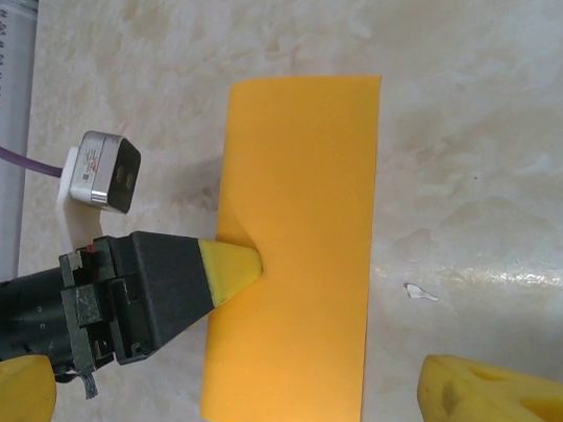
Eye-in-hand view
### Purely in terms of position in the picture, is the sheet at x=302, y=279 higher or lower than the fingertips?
higher

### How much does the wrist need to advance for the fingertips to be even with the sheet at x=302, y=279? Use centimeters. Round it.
~12 centimeters

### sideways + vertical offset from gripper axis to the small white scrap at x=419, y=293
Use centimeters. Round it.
right 9 centimeters, then down 4 centimeters

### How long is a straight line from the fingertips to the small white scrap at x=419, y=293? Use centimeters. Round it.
~14 centimeters

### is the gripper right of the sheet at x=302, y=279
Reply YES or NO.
NO

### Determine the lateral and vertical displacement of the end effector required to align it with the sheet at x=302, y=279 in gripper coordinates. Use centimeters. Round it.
right 4 centimeters, then down 5 centimeters

